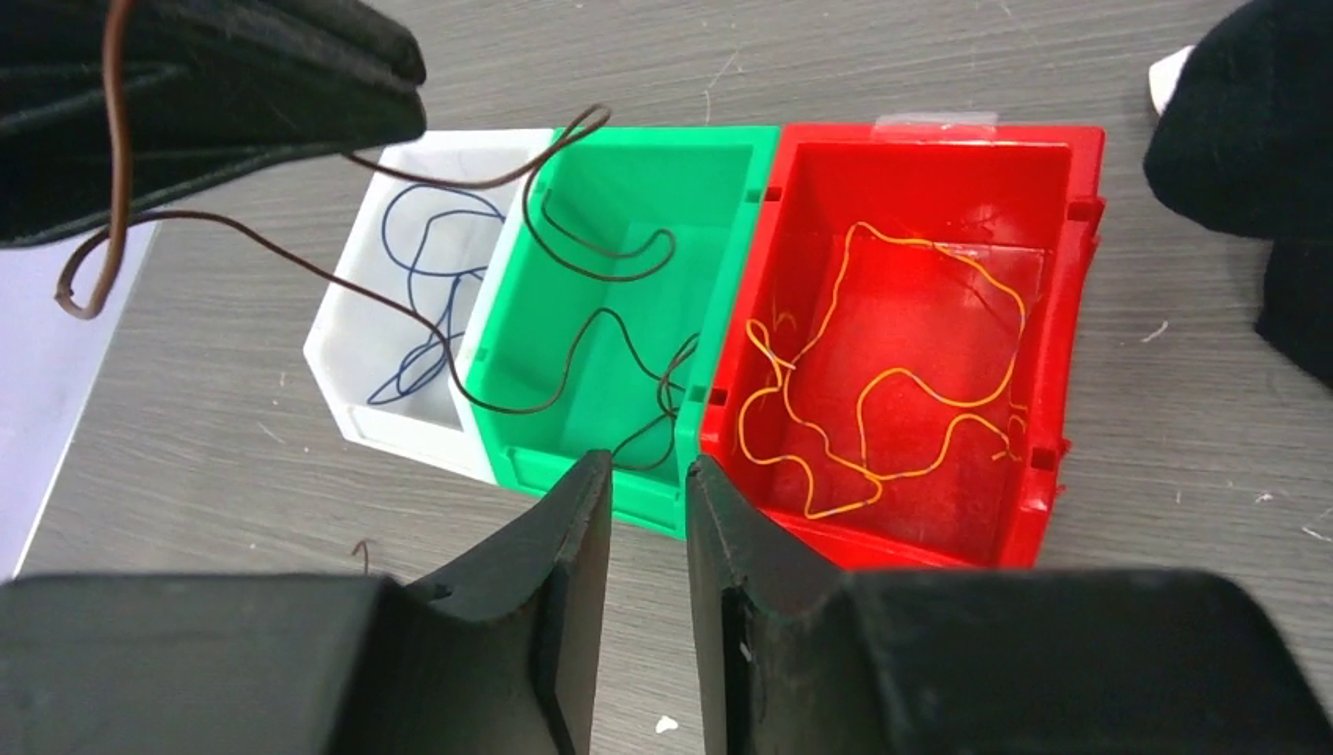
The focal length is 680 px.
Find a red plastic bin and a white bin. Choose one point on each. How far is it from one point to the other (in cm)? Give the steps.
Red plastic bin: at (983, 203), depth ≈ 28.6 cm
White bin: at (363, 338), depth ≈ 39.6 cm
Offset in the image plane ≈ 31.3 cm
Depth offset = 39.6 - 28.6 = 11.0 cm
Total distance = sqrt(offset in the image plane^2 + depth offset^2) = sqrt(31.3^2 + 11.0^2) = 33.2 cm
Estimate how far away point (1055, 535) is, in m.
0.27
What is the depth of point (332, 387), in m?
0.39
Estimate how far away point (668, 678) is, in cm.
32.0
